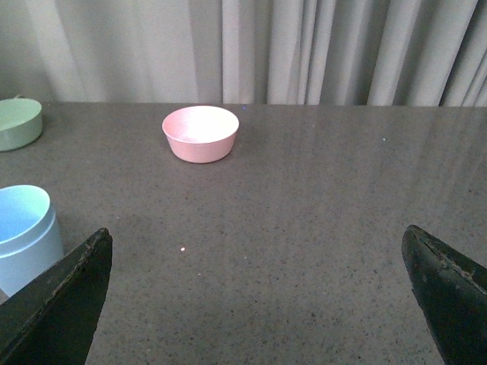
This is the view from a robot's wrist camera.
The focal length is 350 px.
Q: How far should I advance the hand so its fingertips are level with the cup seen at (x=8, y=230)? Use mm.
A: 192
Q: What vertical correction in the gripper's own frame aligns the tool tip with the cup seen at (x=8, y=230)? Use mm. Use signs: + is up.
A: -171
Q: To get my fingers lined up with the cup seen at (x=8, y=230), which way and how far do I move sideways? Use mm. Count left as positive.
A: +230
